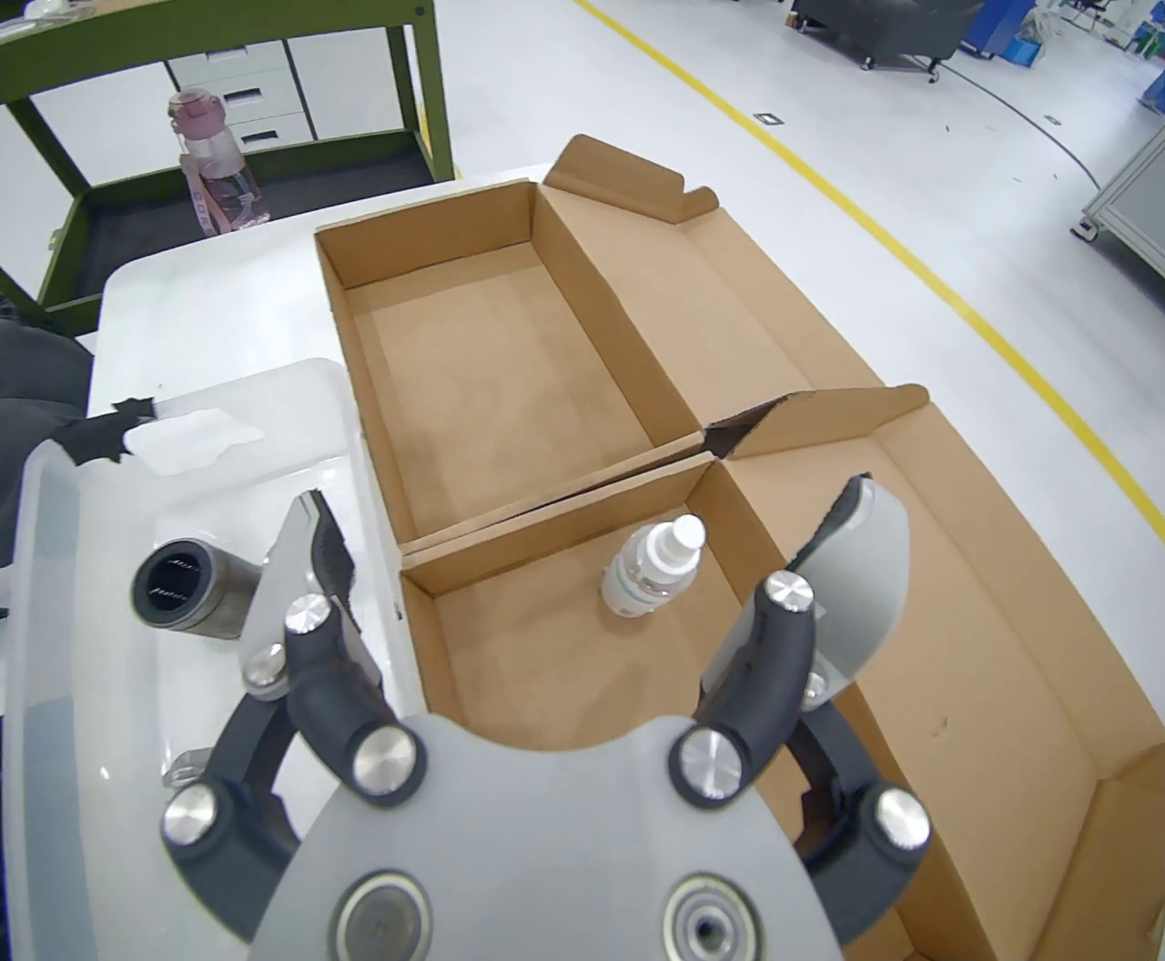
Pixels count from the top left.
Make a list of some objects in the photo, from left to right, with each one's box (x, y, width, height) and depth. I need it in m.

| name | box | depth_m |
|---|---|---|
| pink water bottle | [168, 88, 102, 148] | 0.701 |
| white drawer cabinet | [168, 40, 121, 48] | 1.220 |
| cardboard box | [317, 137, 515, 416] | 0.408 |
| cardboard box | [402, 387, 763, 574] | 0.283 |
| white plastic bottle | [602, 514, 103, 104] | 0.206 |
| black sofa | [795, 0, 188, 82] | 2.313 |

